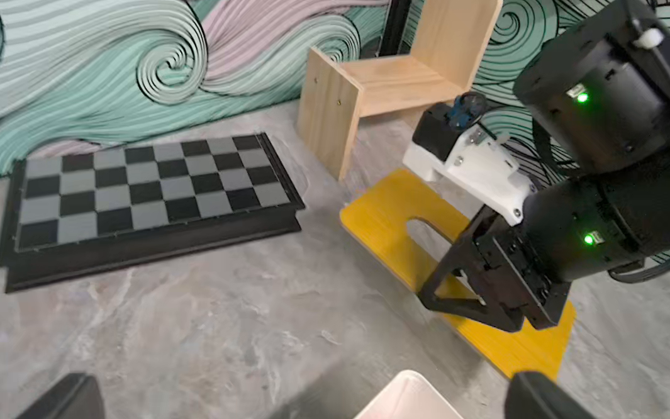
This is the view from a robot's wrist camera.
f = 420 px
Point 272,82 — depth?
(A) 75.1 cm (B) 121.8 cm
(A)
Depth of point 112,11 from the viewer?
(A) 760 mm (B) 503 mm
(B)
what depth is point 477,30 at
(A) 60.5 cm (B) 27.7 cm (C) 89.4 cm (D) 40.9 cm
(A)
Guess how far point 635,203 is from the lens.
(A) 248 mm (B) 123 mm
(A)
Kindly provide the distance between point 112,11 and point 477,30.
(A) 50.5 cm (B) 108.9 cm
(A)
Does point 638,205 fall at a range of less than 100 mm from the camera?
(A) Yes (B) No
(B)
